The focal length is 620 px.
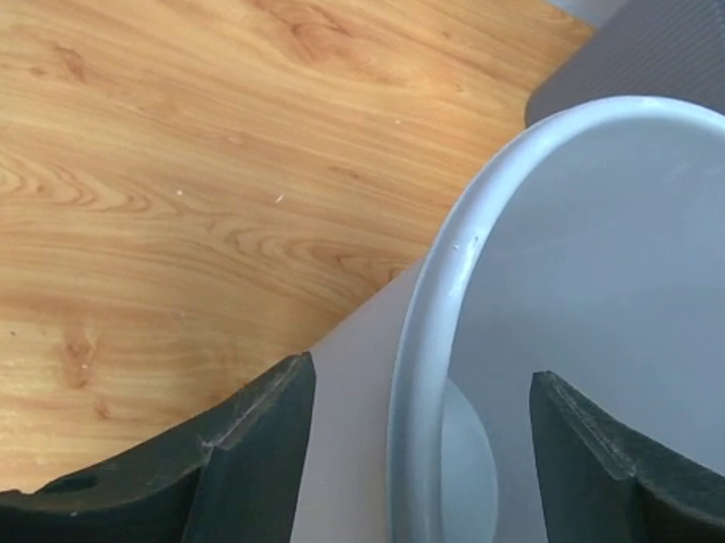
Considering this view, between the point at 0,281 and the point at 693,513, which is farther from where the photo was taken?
the point at 0,281

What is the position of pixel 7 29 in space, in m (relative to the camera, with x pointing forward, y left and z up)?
(0.386, 0.205, 0.140)

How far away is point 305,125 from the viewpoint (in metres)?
0.456

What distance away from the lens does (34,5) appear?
0.398 m

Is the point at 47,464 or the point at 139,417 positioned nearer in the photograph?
the point at 47,464

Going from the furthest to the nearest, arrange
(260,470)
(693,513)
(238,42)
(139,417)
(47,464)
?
(238,42) > (139,417) > (47,464) > (260,470) > (693,513)

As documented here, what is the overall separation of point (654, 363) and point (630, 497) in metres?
0.219

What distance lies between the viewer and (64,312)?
1.153ft

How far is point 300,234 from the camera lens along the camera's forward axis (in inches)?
16.83

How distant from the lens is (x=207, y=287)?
0.389 metres

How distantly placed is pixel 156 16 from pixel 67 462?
28.6cm

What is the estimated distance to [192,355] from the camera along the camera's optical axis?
0.373m

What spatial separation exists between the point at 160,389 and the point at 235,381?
0.139 feet

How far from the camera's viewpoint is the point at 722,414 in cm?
25.1

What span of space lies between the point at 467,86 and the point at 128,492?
51.7cm

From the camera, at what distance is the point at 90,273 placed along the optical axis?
1.192ft

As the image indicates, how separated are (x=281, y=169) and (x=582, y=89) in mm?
249

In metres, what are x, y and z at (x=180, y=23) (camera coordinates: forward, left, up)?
(0.437, 0.121, 0.166)

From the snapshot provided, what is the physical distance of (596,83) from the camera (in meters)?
0.474

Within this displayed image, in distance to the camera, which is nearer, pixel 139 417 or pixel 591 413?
pixel 591 413

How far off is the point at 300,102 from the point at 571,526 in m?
0.402

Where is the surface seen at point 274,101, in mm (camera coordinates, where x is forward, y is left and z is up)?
(451, 60, 119)

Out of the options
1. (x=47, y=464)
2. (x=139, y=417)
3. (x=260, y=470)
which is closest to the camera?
(x=260, y=470)
